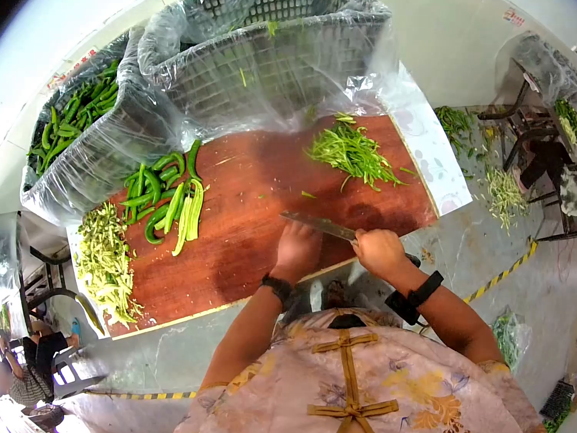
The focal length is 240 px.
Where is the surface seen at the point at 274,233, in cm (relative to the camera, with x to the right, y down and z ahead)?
(-3.0, 3.6, 52.0)

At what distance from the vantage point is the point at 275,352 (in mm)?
260

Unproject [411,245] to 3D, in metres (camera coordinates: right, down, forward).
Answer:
(0.692, 0.155, 1.201)

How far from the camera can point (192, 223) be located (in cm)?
51.8

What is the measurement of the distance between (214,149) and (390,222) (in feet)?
1.525

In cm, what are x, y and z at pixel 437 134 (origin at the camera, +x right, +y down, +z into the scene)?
(42.0, -24.8, 55.4)

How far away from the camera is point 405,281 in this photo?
1.093ft

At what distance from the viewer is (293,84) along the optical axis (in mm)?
459

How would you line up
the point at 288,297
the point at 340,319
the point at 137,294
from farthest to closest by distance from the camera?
the point at 137,294
the point at 288,297
the point at 340,319

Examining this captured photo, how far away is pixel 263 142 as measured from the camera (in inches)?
21.78

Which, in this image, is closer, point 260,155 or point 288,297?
point 288,297

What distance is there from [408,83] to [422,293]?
24.39 inches

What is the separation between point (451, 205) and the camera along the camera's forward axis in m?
0.516

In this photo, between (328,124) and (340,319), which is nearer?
(340,319)

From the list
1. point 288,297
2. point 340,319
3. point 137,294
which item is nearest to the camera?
point 340,319

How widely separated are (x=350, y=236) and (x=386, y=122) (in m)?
0.331

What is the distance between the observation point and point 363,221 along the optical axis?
0.512 meters

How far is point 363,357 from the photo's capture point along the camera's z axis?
0.224 metres

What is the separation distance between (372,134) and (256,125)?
287mm

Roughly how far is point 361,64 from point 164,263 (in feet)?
2.174

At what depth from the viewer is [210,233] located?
0.529 metres

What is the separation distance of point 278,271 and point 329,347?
206mm

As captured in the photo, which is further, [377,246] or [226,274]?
[226,274]
